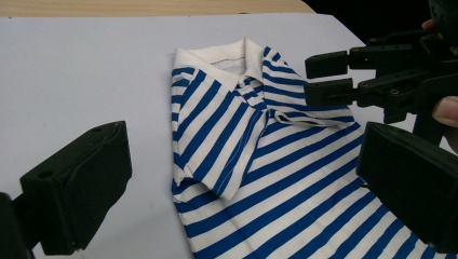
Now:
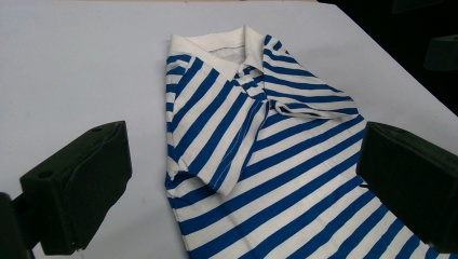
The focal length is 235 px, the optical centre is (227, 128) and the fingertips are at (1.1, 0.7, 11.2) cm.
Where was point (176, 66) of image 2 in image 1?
[181, 78]
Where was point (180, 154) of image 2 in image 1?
[186, 162]
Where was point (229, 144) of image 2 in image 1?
[231, 151]
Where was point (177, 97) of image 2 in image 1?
[182, 108]
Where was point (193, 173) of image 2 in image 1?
[198, 179]
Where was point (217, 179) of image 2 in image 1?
[220, 185]
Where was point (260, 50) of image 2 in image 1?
[260, 61]
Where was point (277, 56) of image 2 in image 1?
[276, 67]
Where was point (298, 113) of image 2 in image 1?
[297, 122]
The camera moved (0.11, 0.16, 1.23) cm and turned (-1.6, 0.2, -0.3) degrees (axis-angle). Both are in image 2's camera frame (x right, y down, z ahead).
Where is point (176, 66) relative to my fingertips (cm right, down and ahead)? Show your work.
Match in image 1: (181, 78)
Lens distortion: small
Corrected for the turn = (181, 78) rotated by (1.6, -0.2, 0.3) degrees = (180, 71)
Shift in y = 71 - 66 = 5 px, too small to triangulate
Depth by eye: about 21.8 cm
Right of the camera = (x - centre x) * depth / focal length = (176 - 227) * 21.8 / 235 = -4.7 cm
Down from the camera = (y - centre y) * depth / focal length = (66 - 128) * 21.8 / 235 = -5.8 cm
Offset = (right, down, depth) - fingertips = (-4.7, -5.8, 21.8) - (1.1, 0.7, 11.2) = (-5.8, -6.5, 10.6) cm
Would closing now pinch that exact spot? no
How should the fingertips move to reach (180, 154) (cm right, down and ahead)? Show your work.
Match in image 1: (186, 162)
Lens distortion: small
Corrected for the turn = (186, 162) rotated by (1.6, -0.2, 0.3) degrees = (185, 155)
Shift in x = 185 - 180 = 5 px, too small to triangulate
Depth by eye: about 17.8 cm
Right of the camera = (x - centre x) * depth / focal length = (180 - 227) * 17.8 / 235 = -3.6 cm
Down from the camera = (y - centre y) * depth / focal length = (154 - 128) * 17.8 / 235 = 2.0 cm
Offset = (right, down, depth) - fingertips = (-3.6, 2.0, 17.8) - (1.1, 0.7, 11.2) = (-4.7, 1.3, 6.6) cm
Would closing now pinch that exact spot? no
